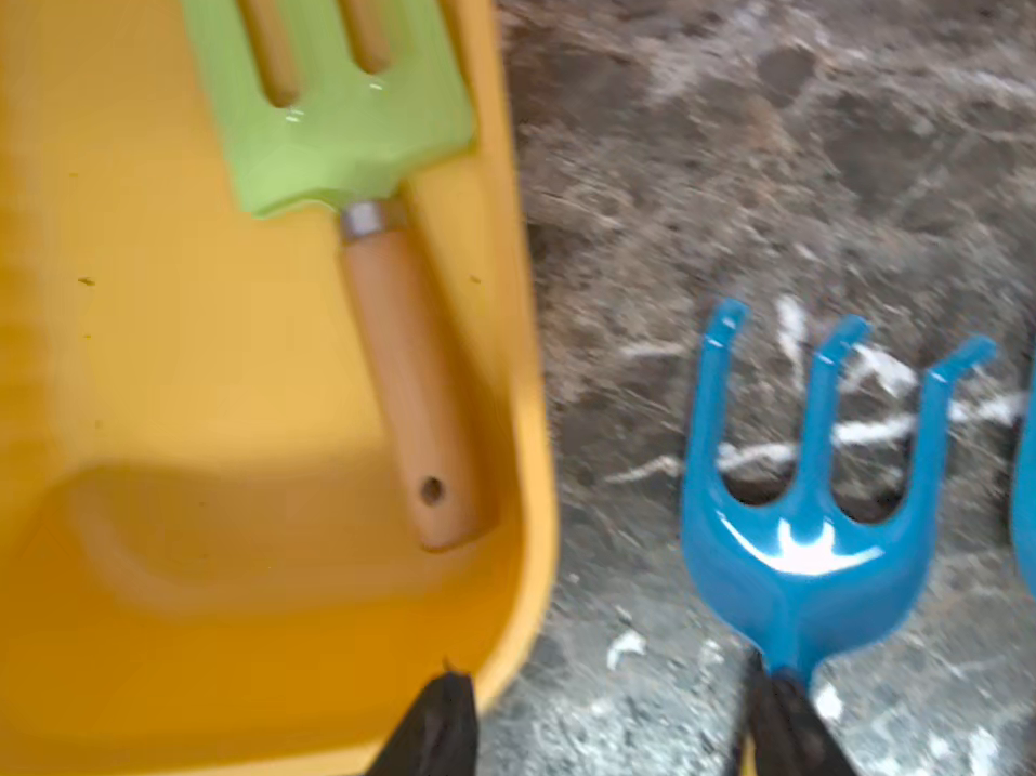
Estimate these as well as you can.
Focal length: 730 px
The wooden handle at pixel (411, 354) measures 21 millimeters across.
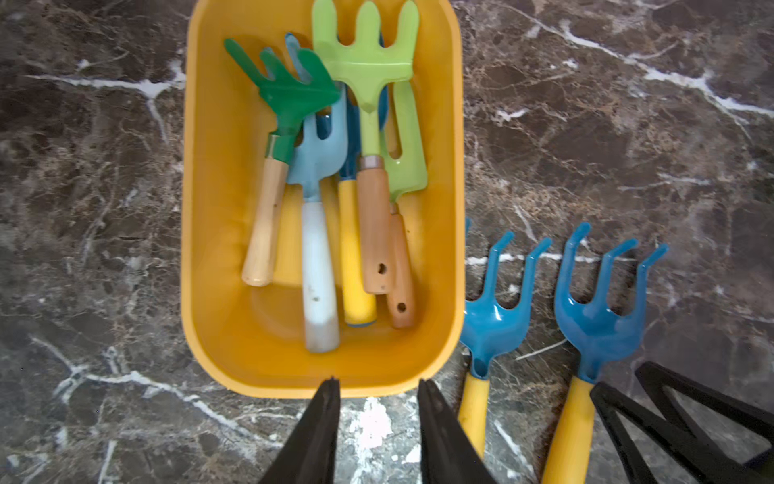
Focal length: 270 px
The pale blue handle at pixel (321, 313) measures 22 millimeters across.
